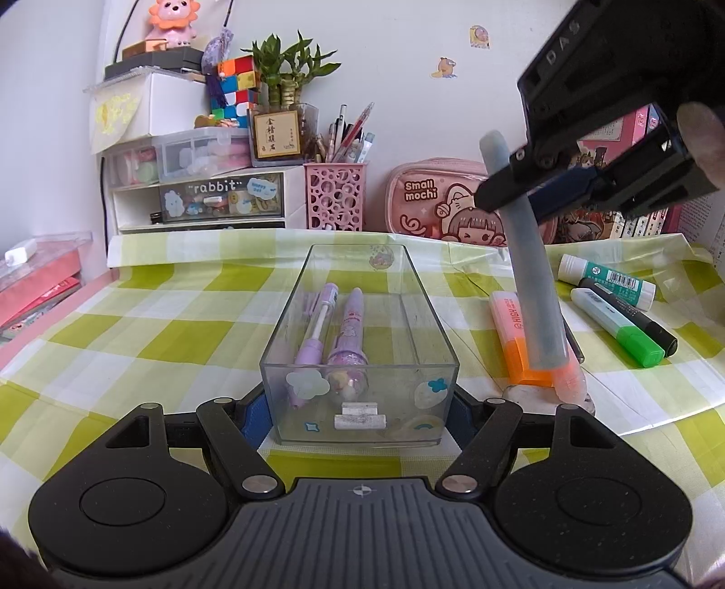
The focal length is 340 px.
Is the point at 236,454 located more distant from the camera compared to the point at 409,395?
No
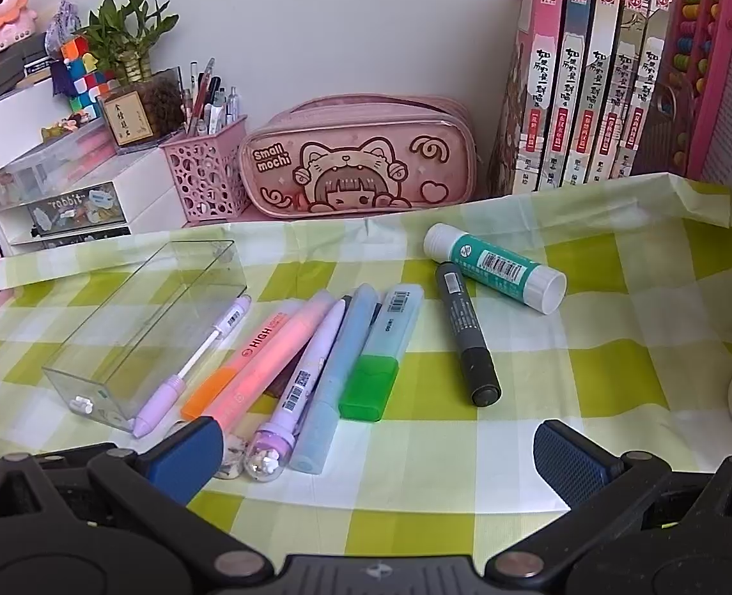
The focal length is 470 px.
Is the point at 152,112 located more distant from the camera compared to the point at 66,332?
Yes
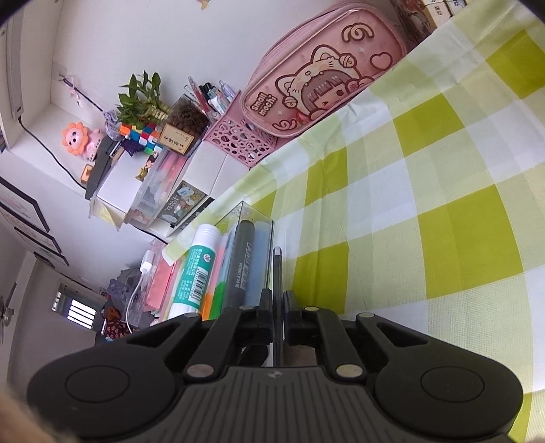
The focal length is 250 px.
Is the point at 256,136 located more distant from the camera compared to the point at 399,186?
Yes
